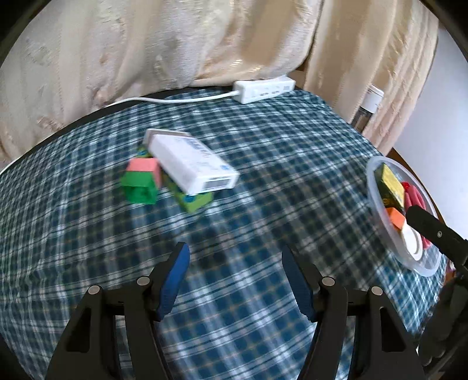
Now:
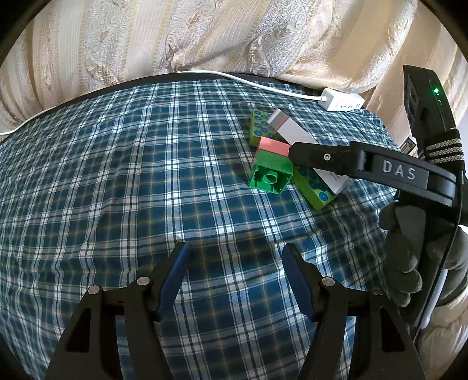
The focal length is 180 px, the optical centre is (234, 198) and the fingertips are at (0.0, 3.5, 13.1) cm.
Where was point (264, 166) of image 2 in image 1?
[129, 185]
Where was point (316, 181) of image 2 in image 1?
[179, 187]
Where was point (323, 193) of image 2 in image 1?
[190, 195]
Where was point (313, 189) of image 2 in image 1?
[179, 194]
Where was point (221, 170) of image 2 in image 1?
[113, 193]
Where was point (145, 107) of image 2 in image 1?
[75, 150]
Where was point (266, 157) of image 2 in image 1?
[132, 177]
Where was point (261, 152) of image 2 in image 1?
[128, 173]
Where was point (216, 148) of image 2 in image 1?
[114, 175]
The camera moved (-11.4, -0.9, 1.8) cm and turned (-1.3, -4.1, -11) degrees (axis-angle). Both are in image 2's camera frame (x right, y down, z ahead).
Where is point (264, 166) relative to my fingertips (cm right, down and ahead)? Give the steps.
Match in image 1: (129, 185)
Lens distortion: too large to triangulate
Depth ≈ 14.0 cm
Right of the camera = (x - centre x) × depth / focal length = (264 - 234) × 14.0 / 180 = 2.3 cm
Down from the camera = (y - centre y) × depth / focal length = (166 - 198) × 14.0 / 180 = -2.5 cm
From the fingertips = (right, down, depth) - fingertips = (2.3, -2.5, 14.0) - (0.0, 3.5, 13.1) = (2.3, -6.0, 0.9) cm
Between the fingers? no
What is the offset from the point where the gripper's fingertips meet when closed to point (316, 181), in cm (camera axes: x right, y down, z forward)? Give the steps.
Match in image 1: (179, 187)
Lens distortion: small
With the camera's turn undone = (179, 187) rotated by (1.3, 4.1, 11) degrees = (196, 174)
Parallax in x = 196 - 316 = -120 px
Pixels from centre = 196 - 234 = -38 px
Depth = (focal length × move right - pixels from centre × move ahead) / parallax = (180 × (-11.4) - (-38) × 1.8) / (-120) = (-2052 - (-68.4)) / (-120) = -1983.6 / (-120) = 16.5 cm
Right of the camera ≈ 8.1 cm
Down from the camera ≈ -1.6 cm
From the fingertips = (right, down, depth) - fingertips = (8.1, -1.6, 16.5) - (0.0, 3.5, 13.1) = (8.1, -5.1, 3.4) cm
Between the fingers? no
